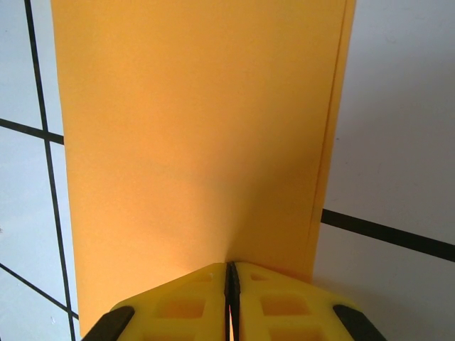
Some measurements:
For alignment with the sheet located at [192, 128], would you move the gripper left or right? left
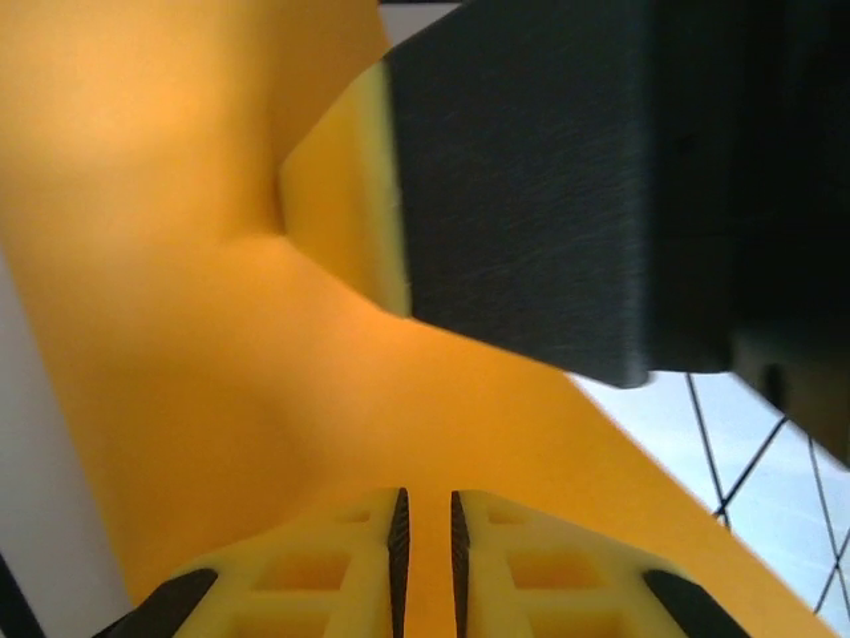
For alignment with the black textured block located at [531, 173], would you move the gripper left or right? right
